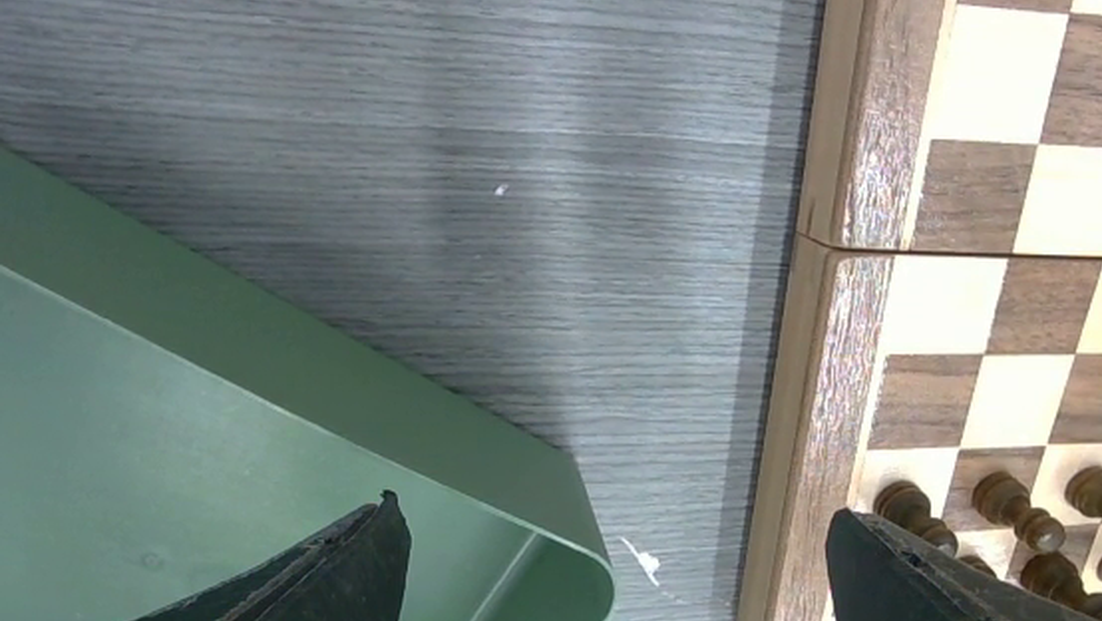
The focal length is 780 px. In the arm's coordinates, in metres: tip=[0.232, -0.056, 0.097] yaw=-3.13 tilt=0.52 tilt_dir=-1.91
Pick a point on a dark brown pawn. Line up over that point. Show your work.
Dark brown pawn: pixel (1095, 490)
Going straight down, the gripper lands at: (566, 379)
Gap right in the picture ≈ 0.161 m
Gap up in the picture ≈ -0.037 m
Picture right, in the arm's axes = (cos(yaw), sin(yaw)) = (cos(-3.13), sin(-3.13)) = (-1.000, -0.012)
Picture up, in the arm's axes = (-sin(yaw), cos(yaw)) = (0.012, -1.000)
Move = gap right × picture right + gap up × picture up = 0.161 × (-1.000, -0.012) + (-0.037) × (0.012, -1.000) = (-0.161, 0.035) m
New position = tip + move = (0.232, -0.056) + (-0.161, 0.035) = (0.071, -0.021) m
Length of the move = √((-0.161)² + 0.035²) = 0.165 m
Lined up to begin with (within 0.02 m)? 0.165 ≥ 0.02, so no
